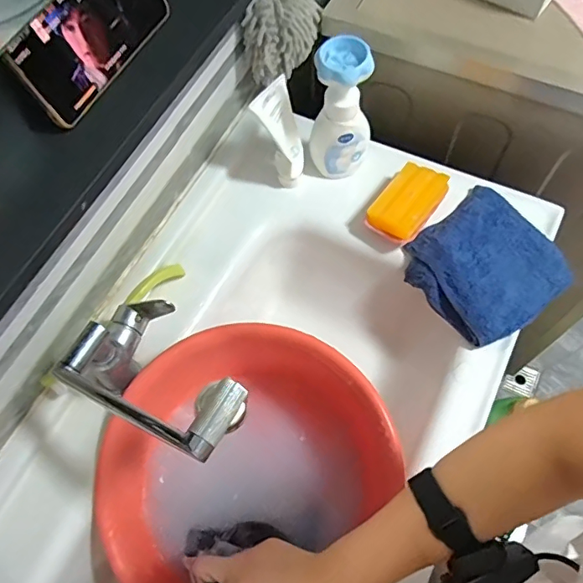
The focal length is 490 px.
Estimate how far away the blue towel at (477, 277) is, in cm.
67.8
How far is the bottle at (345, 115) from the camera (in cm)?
67.9
